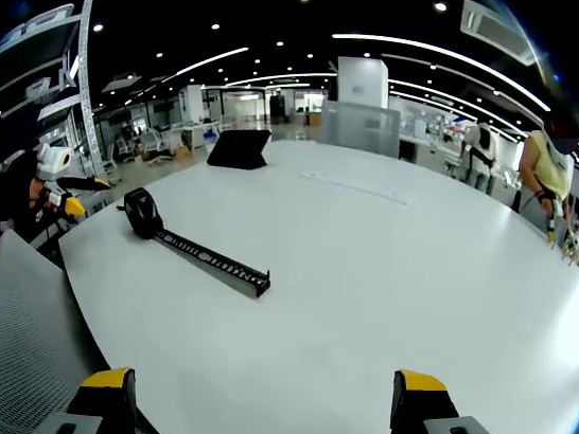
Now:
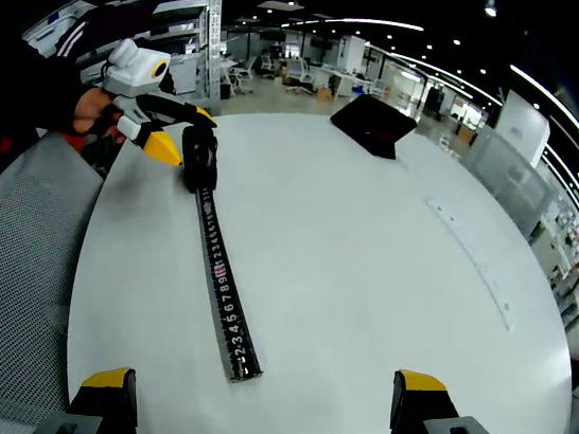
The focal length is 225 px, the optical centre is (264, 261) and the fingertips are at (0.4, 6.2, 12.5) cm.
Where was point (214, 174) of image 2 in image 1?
[159, 219]
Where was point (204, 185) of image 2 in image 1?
[155, 230]
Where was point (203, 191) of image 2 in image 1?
[157, 233]
